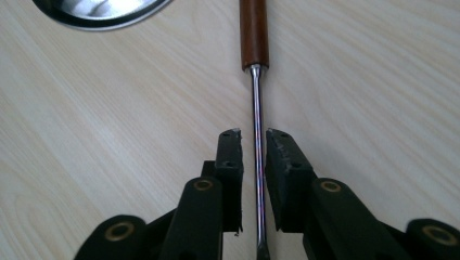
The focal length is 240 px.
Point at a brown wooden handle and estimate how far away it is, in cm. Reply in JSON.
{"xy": [250, 54], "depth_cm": 14.5}
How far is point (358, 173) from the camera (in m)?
0.140
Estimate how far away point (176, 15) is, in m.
0.171
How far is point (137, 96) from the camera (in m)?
0.163
